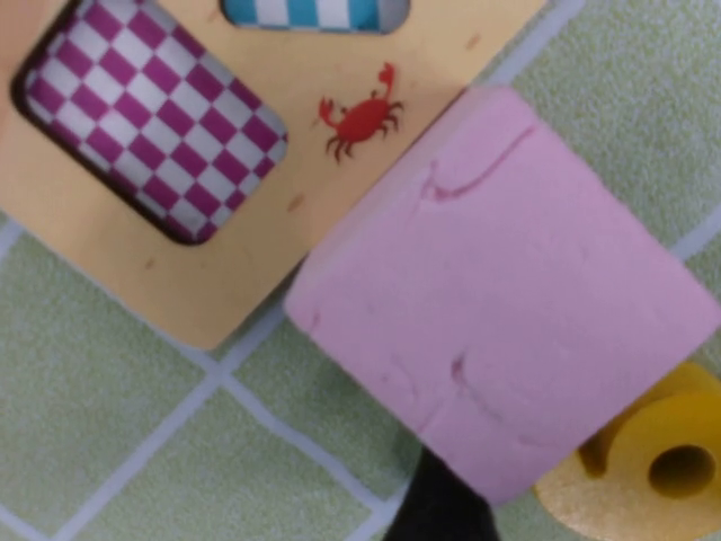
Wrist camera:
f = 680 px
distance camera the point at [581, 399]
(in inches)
About 3.3 inches
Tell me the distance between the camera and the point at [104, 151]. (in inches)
About 4.5 inches
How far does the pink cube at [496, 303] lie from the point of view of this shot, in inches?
About 3.2 inches
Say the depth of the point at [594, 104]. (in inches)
About 4.4 inches
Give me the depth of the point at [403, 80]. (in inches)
About 4.0 inches
